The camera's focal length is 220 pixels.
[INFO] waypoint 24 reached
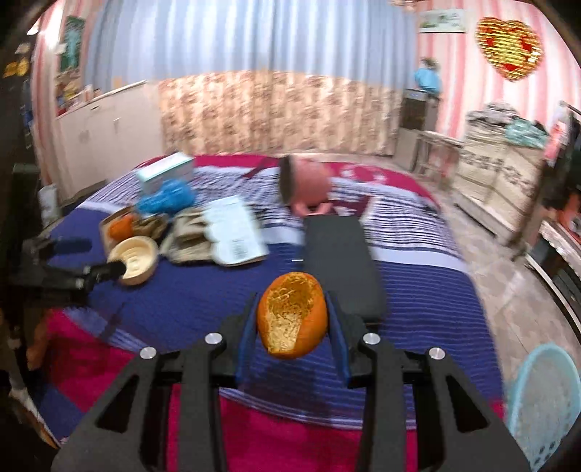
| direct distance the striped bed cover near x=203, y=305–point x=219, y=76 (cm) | 235.4 |
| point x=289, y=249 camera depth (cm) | 25.3 |
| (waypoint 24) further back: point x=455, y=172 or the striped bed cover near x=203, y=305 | point x=455, y=172 |
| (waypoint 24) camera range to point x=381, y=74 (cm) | 198.8 |
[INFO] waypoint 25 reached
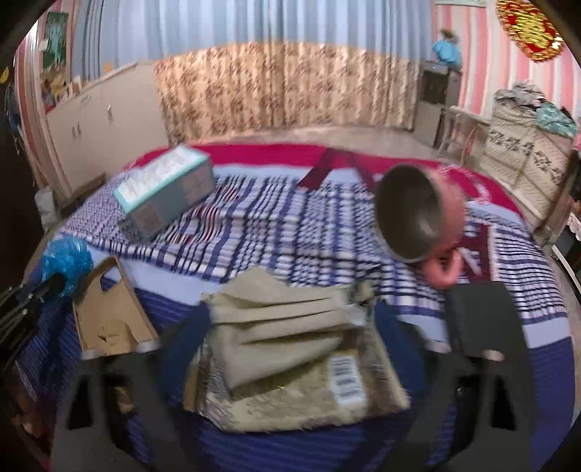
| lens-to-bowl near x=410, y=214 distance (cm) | 17.0 |
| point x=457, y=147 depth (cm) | 175.3 |
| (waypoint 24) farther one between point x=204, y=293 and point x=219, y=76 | point x=219, y=76 |
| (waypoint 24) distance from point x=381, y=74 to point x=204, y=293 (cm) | 292.8 |
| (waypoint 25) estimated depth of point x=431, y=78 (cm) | 163.2 |
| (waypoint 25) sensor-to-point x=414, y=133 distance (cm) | 218.6 |
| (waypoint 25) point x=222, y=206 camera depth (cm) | 22.7 |
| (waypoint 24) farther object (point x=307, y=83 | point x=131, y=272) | point x=307, y=83 |
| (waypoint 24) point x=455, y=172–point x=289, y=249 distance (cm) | 238.1 |
